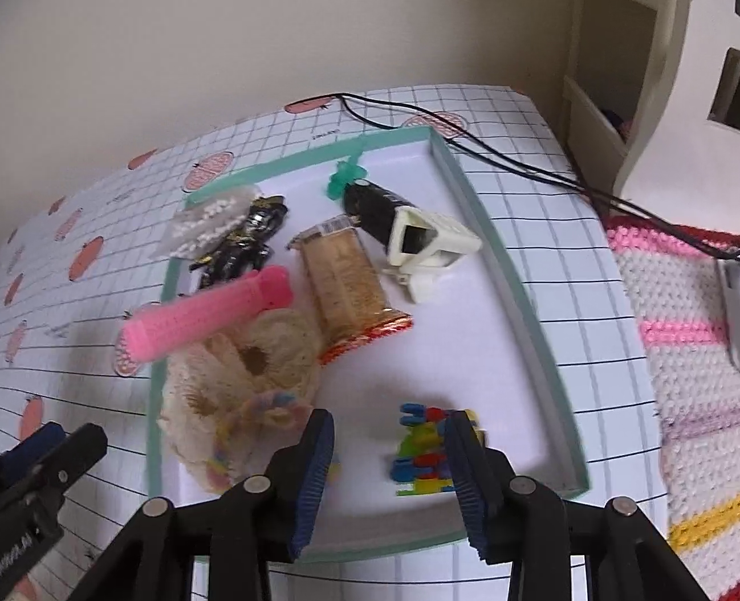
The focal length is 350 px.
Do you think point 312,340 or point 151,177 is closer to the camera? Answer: point 312,340
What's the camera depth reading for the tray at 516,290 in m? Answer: 0.185
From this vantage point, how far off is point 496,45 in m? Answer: 0.361
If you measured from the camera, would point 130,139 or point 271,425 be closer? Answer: point 271,425
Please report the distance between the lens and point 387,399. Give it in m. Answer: 0.188
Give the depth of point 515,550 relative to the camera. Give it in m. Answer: 0.057
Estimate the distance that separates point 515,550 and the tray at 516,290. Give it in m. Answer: 0.151
